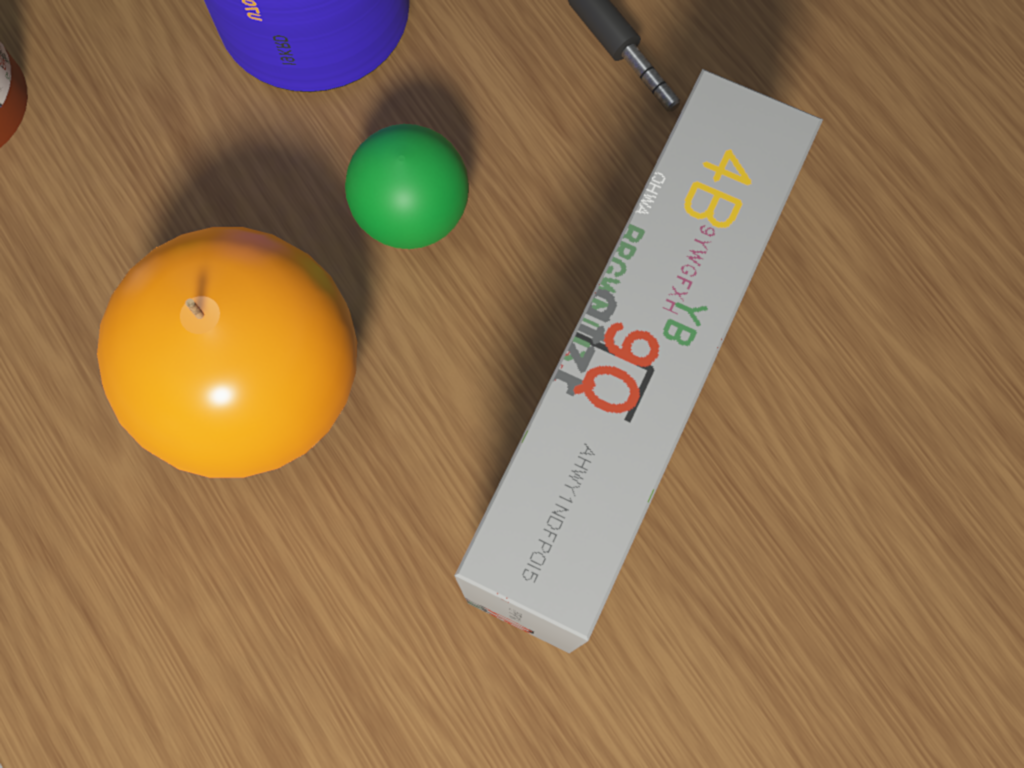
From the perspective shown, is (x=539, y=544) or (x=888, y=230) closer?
(x=539, y=544)

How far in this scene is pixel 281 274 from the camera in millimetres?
327

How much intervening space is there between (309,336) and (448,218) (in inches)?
2.94

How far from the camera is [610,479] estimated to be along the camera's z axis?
0.930 feet

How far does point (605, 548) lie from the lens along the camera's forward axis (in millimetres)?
279

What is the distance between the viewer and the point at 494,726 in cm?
35.6

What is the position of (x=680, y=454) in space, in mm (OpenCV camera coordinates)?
(58, 24, 380)

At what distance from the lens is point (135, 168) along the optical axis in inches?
16.09

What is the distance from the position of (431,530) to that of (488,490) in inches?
0.93

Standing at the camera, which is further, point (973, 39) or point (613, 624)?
point (973, 39)

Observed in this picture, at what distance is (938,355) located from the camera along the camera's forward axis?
1.278 ft

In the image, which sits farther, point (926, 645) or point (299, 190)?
point (299, 190)

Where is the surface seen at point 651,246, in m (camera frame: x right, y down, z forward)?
(0.038, -0.037, 0.301)

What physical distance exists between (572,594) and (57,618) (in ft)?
0.621

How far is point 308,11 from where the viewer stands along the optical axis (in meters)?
0.365

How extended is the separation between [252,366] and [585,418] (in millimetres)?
99

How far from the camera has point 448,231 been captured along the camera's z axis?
1.250ft
